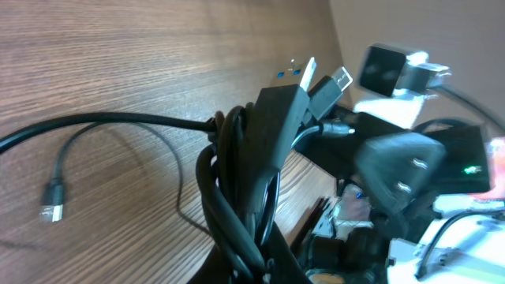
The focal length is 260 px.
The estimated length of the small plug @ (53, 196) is 35mm.
